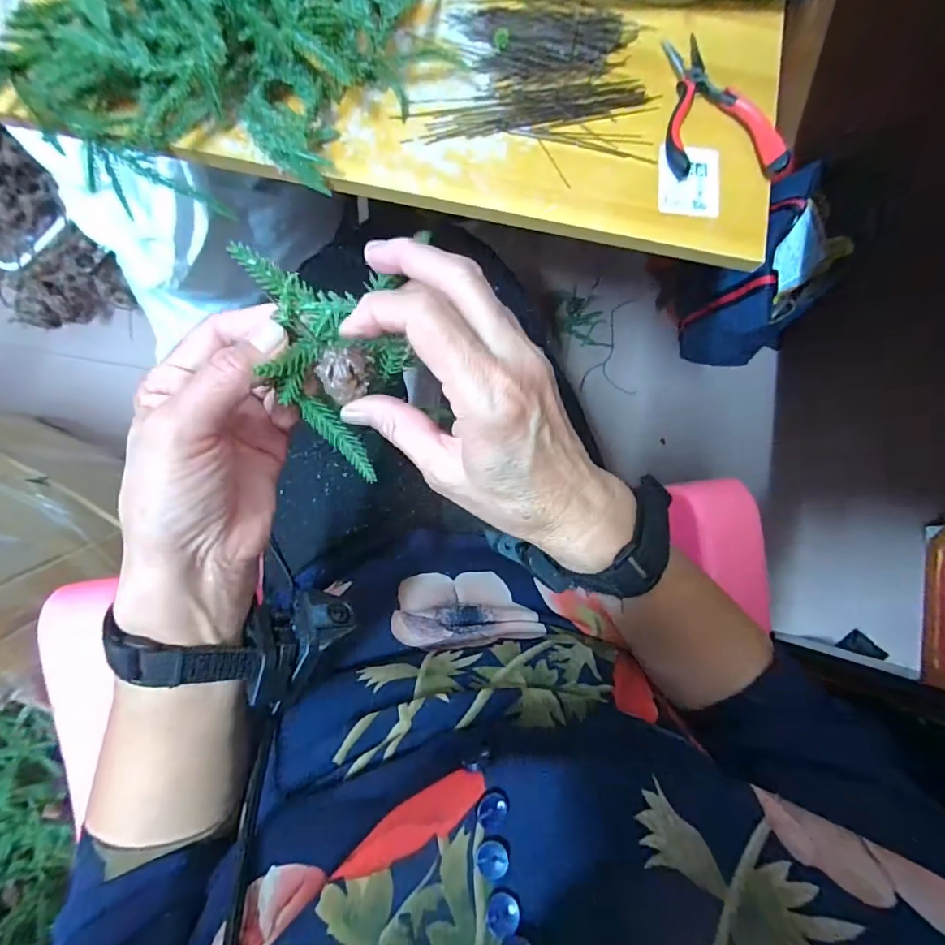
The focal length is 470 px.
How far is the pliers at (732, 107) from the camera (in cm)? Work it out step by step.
Edges: (690, 37), (689, 173)
Actual size parallel to the image plane ≈ 10.9 cm
Size in the image = √((690 - 689)² + (173 - 37)²) = 136 px
Depth = focal length · actual size / size in the image = 470 · 10.9 / 136 = 37.7 cm
